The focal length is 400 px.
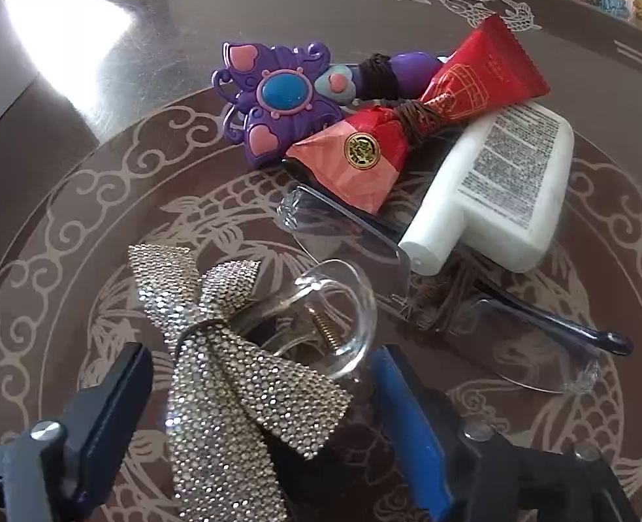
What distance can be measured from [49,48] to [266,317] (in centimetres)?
33.6

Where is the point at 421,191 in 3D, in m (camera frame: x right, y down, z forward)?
(0.042, -0.028, 0.163)

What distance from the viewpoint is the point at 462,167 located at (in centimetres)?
13.9

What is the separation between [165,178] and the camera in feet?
0.576

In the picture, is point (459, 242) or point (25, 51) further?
point (25, 51)

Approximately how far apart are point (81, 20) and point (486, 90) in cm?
36.4

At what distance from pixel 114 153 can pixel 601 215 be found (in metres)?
0.246

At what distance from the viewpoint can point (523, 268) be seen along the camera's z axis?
0.130 metres

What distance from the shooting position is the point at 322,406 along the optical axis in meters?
0.092

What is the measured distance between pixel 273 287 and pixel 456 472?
96 millimetres

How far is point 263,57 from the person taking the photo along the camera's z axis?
0.153 metres

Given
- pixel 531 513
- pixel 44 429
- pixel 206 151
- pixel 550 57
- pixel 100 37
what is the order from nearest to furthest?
pixel 44 429 < pixel 531 513 < pixel 206 151 < pixel 550 57 < pixel 100 37

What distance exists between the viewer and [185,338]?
10.0cm

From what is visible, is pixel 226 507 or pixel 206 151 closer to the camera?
pixel 226 507

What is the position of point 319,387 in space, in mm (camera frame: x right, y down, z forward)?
(0, 31, 95)

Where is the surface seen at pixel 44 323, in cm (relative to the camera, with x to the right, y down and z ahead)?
(-11.9, 2.9, 14.4)

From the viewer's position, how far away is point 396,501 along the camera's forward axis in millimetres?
111

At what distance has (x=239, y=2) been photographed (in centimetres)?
25.5

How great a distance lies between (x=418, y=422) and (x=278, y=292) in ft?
0.254

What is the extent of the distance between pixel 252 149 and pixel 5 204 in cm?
15.5

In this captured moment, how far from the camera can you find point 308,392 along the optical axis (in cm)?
9.4

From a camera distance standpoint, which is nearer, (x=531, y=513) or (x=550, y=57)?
(x=531, y=513)

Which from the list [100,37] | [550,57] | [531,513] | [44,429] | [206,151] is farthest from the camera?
[100,37]
